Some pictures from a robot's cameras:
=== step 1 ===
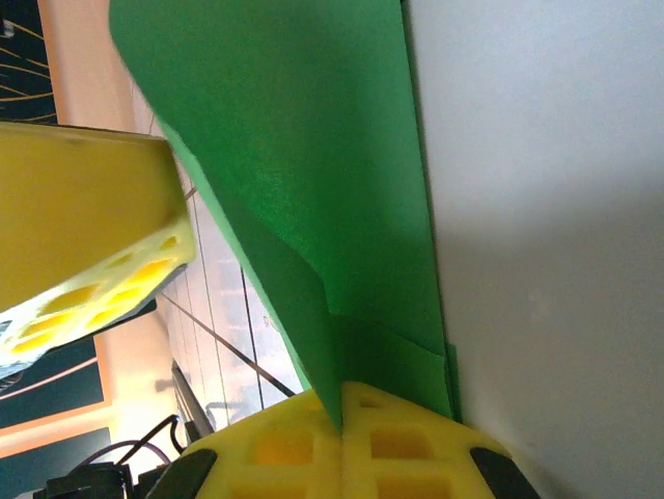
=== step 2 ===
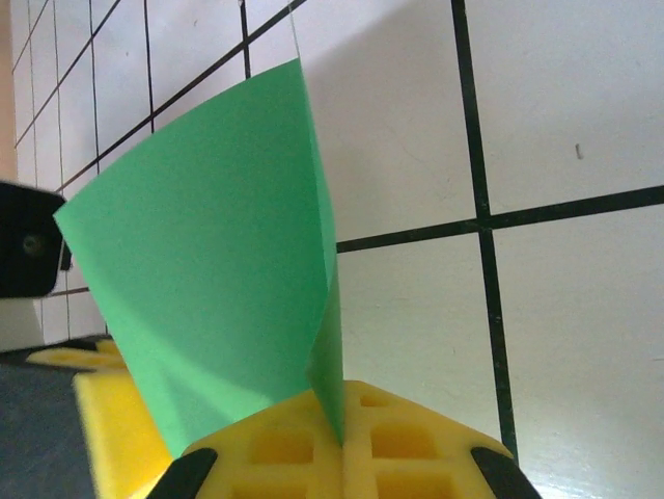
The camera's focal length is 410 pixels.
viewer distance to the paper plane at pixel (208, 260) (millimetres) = 99
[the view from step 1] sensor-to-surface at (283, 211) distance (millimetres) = 85
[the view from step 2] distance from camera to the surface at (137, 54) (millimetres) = 268
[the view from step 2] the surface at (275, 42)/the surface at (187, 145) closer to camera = surface at (187, 145)
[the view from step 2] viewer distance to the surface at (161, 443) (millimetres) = 107
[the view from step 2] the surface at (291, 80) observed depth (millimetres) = 100
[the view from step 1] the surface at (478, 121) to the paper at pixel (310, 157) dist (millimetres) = 34
